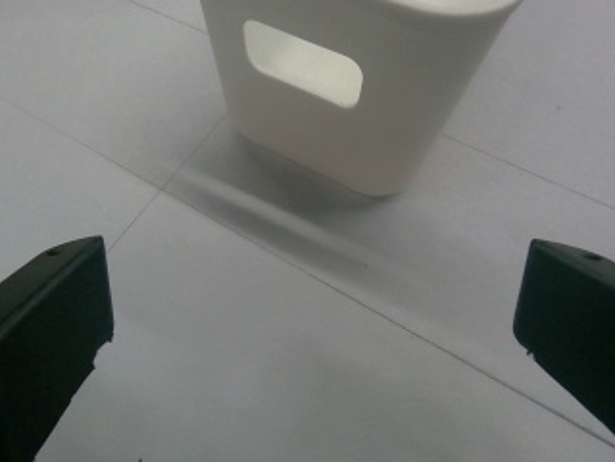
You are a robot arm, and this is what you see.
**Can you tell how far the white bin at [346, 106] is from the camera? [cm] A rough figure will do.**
14 cm

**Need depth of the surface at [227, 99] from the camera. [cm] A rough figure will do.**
17 cm

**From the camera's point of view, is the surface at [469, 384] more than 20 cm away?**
no

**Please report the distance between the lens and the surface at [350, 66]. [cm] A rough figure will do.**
22 cm

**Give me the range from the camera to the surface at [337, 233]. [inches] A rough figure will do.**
7 in

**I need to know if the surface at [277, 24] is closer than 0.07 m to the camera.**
no

